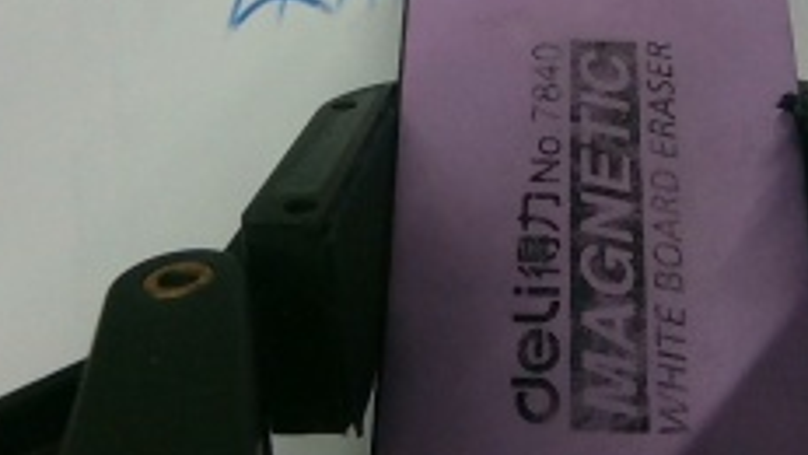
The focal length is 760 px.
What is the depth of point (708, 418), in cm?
7.5
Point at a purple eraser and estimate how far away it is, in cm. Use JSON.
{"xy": [606, 386], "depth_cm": 7.6}
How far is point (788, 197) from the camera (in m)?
0.083
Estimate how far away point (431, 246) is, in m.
0.081
